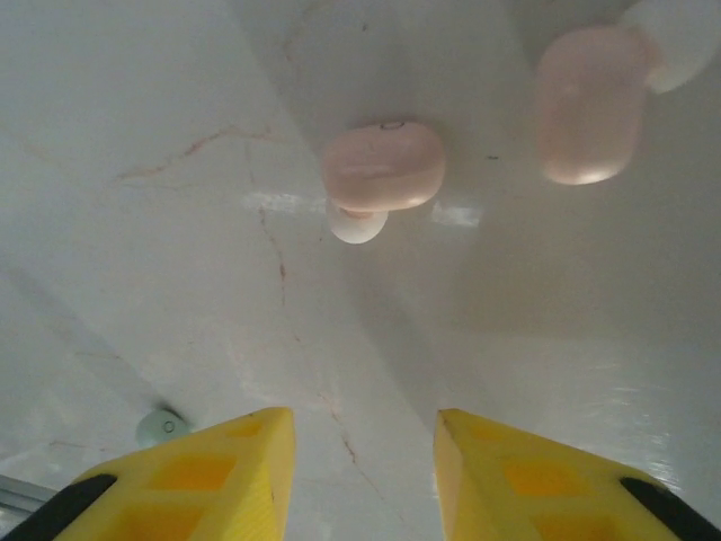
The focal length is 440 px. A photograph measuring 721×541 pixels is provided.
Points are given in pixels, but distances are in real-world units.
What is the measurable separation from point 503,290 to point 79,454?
9.30 inches

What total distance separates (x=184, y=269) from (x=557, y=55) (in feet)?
0.321

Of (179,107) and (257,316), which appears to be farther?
(257,316)

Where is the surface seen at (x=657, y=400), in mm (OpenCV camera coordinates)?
(70, 30, 102)

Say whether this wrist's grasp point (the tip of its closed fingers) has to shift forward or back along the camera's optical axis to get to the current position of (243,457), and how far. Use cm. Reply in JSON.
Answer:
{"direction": "back", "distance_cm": 2.5}

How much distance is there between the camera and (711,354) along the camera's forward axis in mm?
91

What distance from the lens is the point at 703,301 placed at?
0.084 meters

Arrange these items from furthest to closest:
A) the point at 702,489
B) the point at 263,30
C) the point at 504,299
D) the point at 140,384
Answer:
the point at 140,384 → the point at 702,489 → the point at 504,299 → the point at 263,30

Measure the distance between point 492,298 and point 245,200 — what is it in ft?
0.193

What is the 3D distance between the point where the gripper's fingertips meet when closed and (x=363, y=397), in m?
0.037

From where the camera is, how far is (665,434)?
108 millimetres

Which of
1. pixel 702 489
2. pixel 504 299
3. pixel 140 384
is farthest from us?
pixel 140 384

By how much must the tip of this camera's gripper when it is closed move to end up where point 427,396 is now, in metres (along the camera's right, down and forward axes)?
(0.018, 0.001, 0.029)

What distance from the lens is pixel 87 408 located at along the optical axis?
0.617ft

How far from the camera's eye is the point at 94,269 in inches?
5.05

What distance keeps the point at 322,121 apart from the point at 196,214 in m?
0.042

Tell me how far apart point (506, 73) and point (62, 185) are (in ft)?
0.351

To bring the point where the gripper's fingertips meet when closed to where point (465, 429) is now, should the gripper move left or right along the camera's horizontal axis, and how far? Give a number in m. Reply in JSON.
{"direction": "right", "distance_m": 0.018}

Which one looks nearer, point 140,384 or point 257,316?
point 257,316

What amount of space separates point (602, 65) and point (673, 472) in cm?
11.0

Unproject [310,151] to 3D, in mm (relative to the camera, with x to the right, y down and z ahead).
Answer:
(-9, -23, 87)

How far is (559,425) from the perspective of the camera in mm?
116

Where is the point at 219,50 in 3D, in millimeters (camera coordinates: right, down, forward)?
(-25, -40, 80)

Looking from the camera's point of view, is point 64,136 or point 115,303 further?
point 115,303

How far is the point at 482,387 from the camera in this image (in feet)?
0.376

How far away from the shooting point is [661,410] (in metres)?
0.104

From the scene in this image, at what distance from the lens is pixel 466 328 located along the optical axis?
0.341ft
